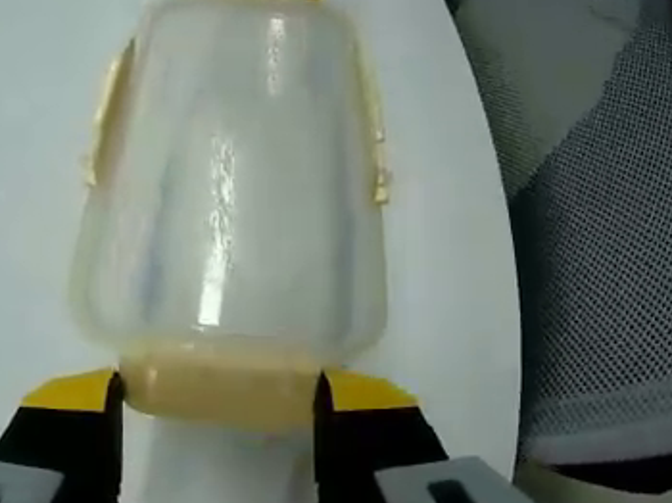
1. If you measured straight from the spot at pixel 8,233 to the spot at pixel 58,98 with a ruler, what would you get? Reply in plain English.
The straight-line distance between the spot at pixel 8,233 and the spot at pixel 58,98 is 11.2 cm.
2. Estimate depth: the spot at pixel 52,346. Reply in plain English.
The z-distance from the camera to the spot at pixel 52,346 is 18.1 cm.
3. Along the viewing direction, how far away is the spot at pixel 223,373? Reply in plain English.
The spot at pixel 223,373 is at a depth of 11.6 cm.
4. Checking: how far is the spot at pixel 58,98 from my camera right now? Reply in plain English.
Seen from the camera, the spot at pixel 58,98 lies at a depth of 23.3 cm.
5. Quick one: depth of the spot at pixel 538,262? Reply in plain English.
In this image, the depth of the spot at pixel 538,262 is roughly 25.4 cm.
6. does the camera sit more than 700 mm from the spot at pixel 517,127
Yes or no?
No
